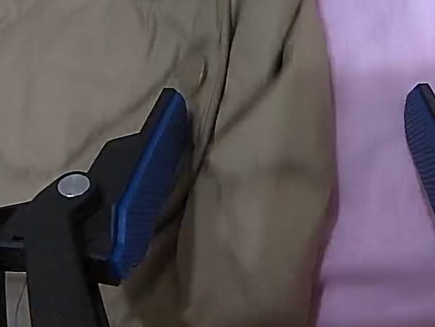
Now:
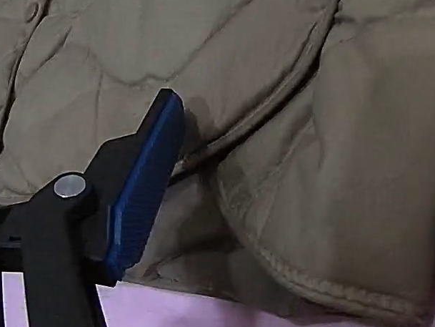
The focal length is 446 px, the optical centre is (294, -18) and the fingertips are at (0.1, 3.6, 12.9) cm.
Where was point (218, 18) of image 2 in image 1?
[93, 129]
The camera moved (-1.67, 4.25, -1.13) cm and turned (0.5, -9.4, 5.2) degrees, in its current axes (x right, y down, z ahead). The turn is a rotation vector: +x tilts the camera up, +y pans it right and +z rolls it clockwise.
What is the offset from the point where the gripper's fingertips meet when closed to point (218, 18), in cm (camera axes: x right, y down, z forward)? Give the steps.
Same point in image 1: (93, 129)
Lens distortion: too large to triangulate
Depth ≈ 14.9 cm
Right of the camera = (x − centre x) × depth / focal length = (218 − 294) × 14.9 / 446 = -2.5 cm
Down from the camera = (y − centre y) × depth / focal length = (18 − (-18)) × 14.9 / 446 = 1.2 cm
Offset = (right, down, depth) − fingertips = (-2.5, 1.2, 14.9) − (0.1, 3.6, 12.9) = (-2.6, -2.4, 2.0) cm
Between the fingers? no
